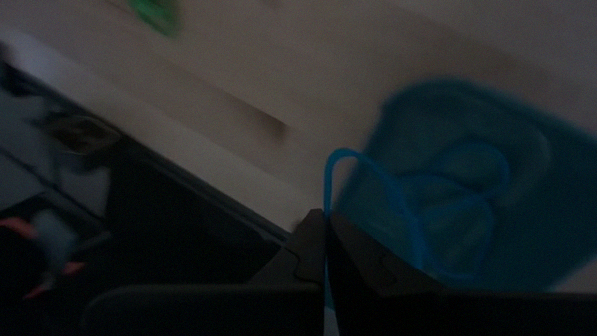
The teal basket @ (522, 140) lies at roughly 16.0 cm from the camera.
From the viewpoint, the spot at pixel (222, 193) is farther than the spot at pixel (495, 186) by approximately 10.0 cm.
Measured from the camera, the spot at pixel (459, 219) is 19.2 cm away.
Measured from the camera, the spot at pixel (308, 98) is 20.3 cm away.
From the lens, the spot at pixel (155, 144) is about 28.4 cm away.
